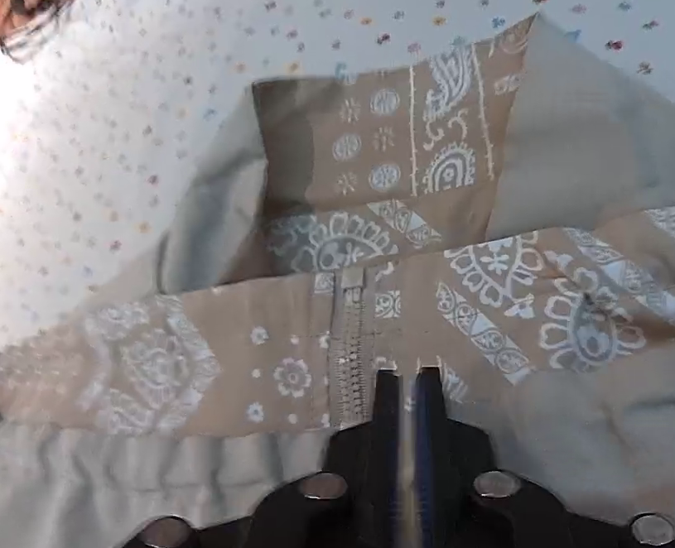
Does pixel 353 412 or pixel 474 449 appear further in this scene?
pixel 353 412

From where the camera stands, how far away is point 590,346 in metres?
0.12

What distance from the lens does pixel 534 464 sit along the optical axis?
0.11 m

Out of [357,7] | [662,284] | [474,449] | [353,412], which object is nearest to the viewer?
[474,449]

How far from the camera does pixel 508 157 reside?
0.15 meters

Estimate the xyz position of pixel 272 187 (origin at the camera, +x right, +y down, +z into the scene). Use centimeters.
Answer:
(-2.6, -3.3, 19.7)

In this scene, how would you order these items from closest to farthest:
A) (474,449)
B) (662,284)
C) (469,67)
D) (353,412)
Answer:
1. (474,449)
2. (662,284)
3. (353,412)
4. (469,67)

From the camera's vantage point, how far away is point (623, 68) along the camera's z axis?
17.1 centimetres

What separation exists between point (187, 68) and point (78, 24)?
11.39 inches

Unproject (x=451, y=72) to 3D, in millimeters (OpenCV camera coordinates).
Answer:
(44, -81, 190)

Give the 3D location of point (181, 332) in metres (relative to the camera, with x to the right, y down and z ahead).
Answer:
(-0.057, 0.021, 0.181)

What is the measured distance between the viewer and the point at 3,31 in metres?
0.55

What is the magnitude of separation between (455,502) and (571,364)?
6.3cm

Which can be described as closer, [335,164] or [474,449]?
[474,449]

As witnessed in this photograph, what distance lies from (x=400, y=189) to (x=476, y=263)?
0.05 metres

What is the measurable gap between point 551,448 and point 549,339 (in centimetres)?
3.0

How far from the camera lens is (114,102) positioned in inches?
14.65

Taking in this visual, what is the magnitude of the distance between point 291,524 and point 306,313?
9.8cm

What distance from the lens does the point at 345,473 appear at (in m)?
0.09

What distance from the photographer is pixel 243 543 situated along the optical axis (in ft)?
0.21

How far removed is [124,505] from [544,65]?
0.21 m

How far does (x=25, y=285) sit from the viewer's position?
0.32 m

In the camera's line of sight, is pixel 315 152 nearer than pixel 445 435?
No
